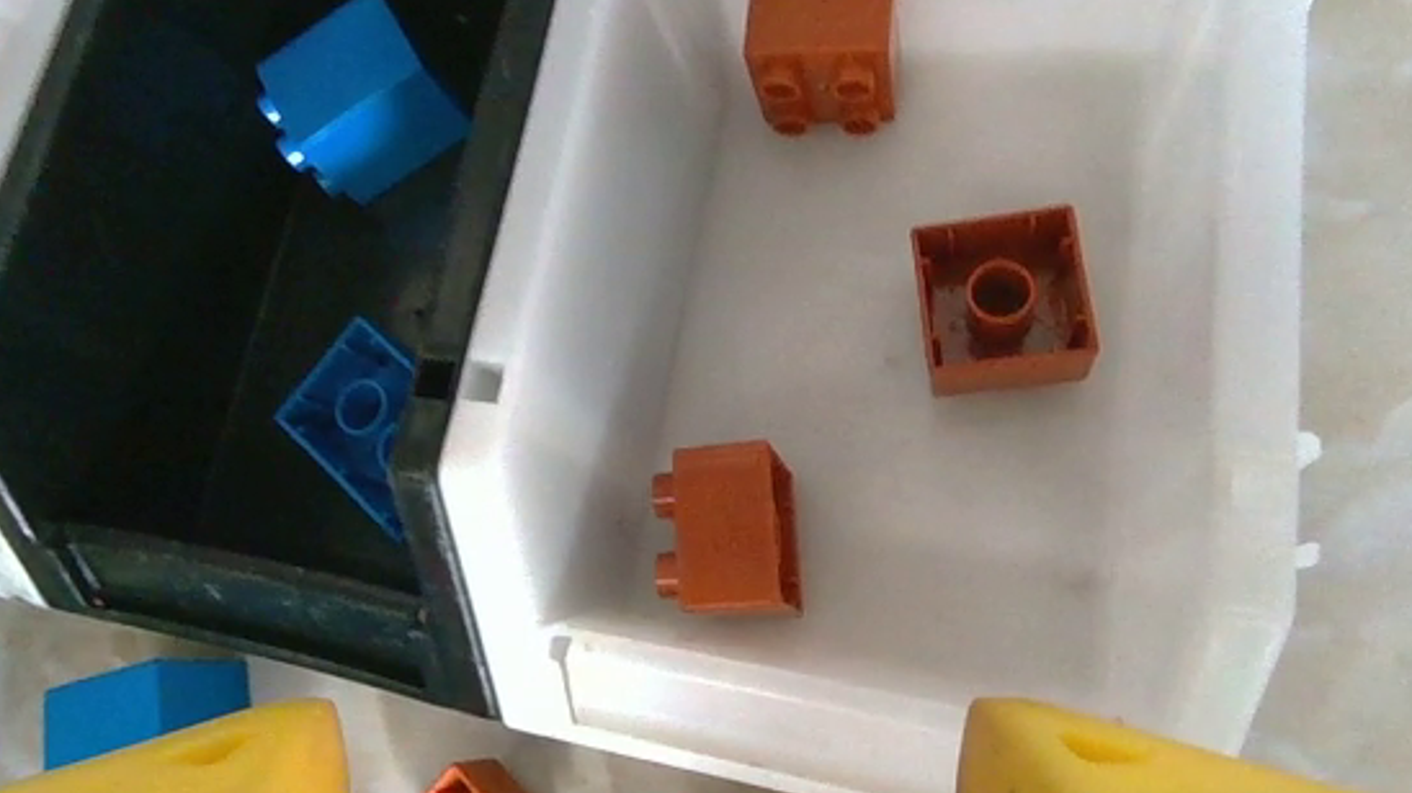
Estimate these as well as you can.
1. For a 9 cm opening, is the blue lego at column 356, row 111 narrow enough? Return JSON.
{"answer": true}
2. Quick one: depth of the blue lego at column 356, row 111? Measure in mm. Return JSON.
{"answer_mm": 251}
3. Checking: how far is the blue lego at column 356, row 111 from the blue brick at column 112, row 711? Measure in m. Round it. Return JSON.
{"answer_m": 0.15}
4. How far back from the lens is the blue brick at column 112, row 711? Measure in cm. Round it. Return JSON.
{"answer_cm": 22}
